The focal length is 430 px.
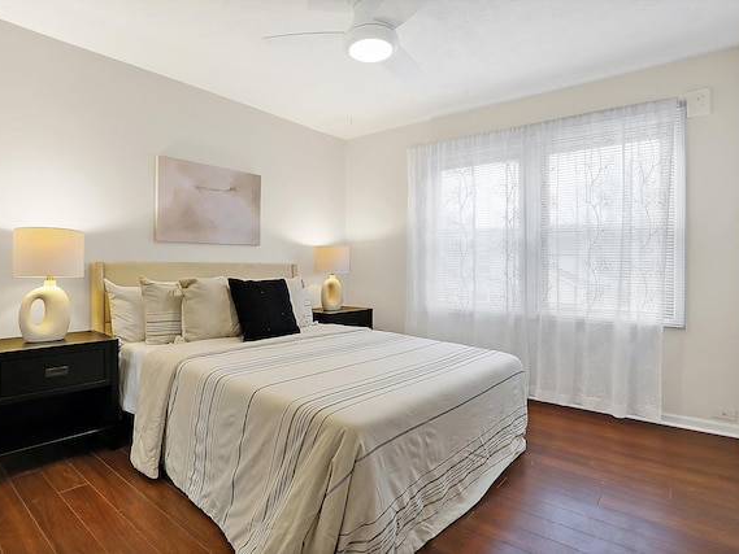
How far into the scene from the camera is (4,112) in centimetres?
244

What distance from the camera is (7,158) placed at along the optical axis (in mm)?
2447

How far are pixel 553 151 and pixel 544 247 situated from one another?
760 millimetres

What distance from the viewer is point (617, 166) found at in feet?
10.3

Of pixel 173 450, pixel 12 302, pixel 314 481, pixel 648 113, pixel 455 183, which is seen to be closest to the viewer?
pixel 314 481

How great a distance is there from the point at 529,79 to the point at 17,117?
348 centimetres

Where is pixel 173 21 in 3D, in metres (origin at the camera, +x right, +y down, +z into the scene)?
(-1.14, -1.49, 2.44)

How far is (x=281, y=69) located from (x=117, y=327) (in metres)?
2.12

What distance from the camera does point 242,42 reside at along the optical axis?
8.81 feet

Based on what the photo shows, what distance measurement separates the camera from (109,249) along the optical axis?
290 centimetres

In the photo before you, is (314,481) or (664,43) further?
(664,43)

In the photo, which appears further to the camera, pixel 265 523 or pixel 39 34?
pixel 39 34

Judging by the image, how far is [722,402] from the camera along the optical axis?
9.48ft

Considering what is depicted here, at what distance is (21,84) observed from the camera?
8.21ft

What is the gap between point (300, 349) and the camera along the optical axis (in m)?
2.49

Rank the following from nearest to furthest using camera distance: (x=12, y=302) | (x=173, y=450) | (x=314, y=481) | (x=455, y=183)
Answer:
(x=314, y=481) < (x=173, y=450) < (x=12, y=302) < (x=455, y=183)

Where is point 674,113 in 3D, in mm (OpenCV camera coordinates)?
(2070, -1112, 2971)

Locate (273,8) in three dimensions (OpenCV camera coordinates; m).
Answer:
(-0.53, -1.48, 2.33)

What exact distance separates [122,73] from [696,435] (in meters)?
4.60

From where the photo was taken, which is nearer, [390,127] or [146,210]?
[146,210]

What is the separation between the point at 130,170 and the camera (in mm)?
3006

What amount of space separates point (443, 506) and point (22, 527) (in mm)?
1770

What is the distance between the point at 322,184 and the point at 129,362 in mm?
2703
